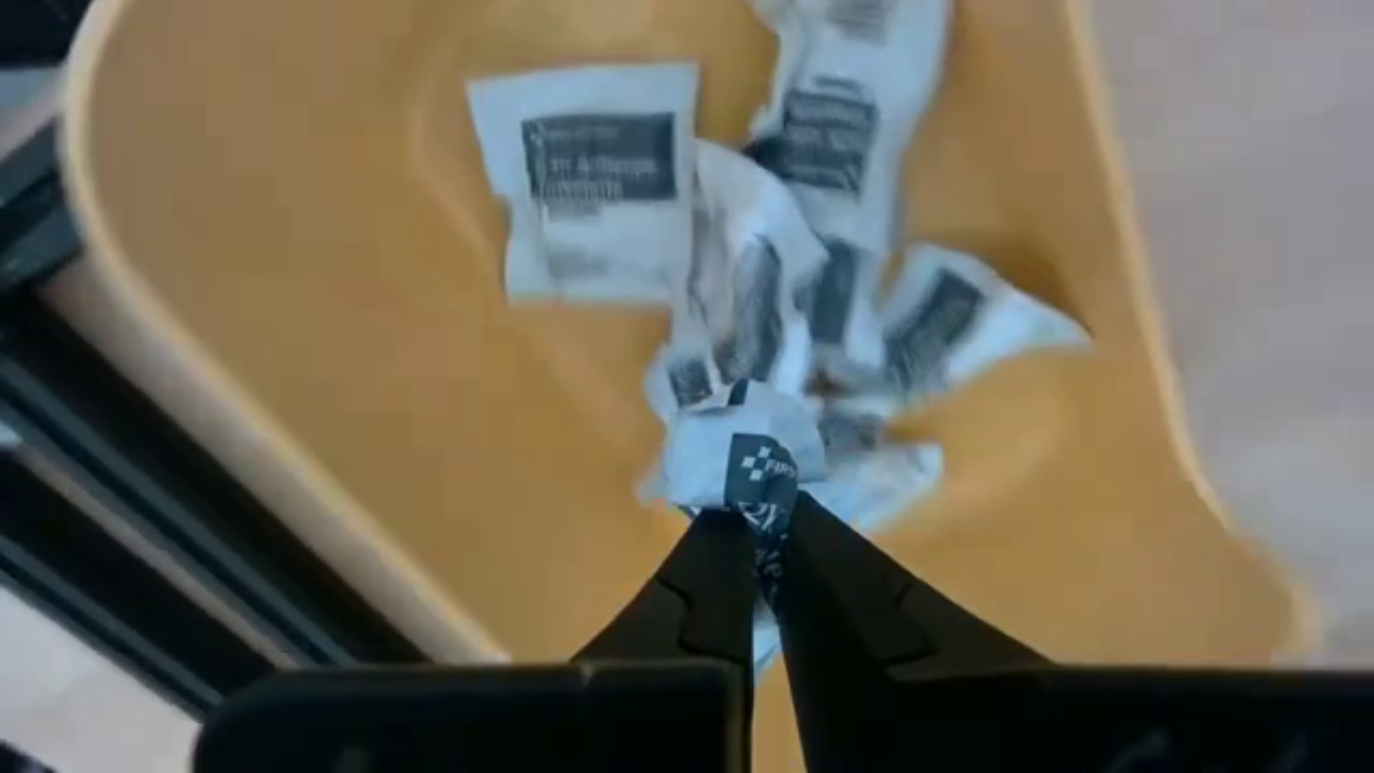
To fit around the white packet @ (585, 127), the fingers should spread 4.7 cm.
The white packet @ (585, 127) has a depth from the camera of 15.4 cm.
